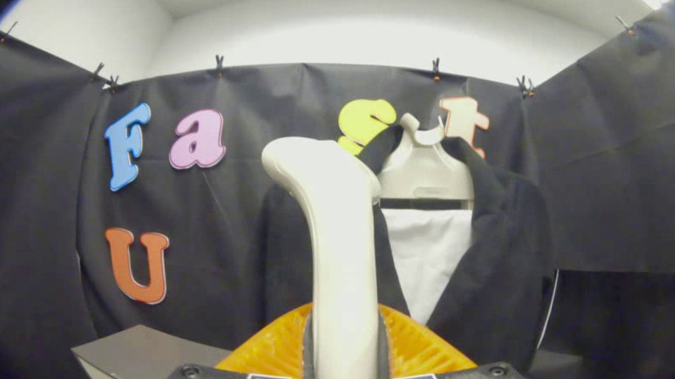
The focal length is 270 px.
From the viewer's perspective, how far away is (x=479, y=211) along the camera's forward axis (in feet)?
0.965

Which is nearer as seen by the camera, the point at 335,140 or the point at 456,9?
the point at 335,140

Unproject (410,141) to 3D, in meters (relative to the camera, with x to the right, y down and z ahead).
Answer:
(0.096, -0.074, 0.348)

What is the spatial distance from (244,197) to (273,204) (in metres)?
0.476

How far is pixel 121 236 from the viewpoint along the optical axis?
2.292 feet

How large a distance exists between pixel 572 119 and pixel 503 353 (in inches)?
31.91

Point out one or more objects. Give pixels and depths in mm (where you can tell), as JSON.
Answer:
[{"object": "grey box", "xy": [137, 365]}, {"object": "black cloth wall", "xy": [640, 165]}, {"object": "dark jacket", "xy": [503, 259], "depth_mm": 272}, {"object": "white panel", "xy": [432, 259], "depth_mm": 289}, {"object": "pale hanger", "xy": [424, 169]}, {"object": "garment steamer", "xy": [340, 285]}]

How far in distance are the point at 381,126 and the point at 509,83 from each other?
0.648 m

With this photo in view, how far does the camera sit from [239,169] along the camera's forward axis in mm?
766

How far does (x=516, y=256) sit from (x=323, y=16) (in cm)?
120.4

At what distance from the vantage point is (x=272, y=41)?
2.969 ft

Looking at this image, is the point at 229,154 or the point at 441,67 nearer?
the point at 229,154

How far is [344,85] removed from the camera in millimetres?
830

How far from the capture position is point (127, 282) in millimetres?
672

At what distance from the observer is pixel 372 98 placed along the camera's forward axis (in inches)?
32.54

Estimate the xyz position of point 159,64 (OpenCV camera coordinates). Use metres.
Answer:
(-0.800, -0.642, 0.888)

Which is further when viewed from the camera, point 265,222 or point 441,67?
point 441,67

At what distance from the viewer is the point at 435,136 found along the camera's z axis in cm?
34.8
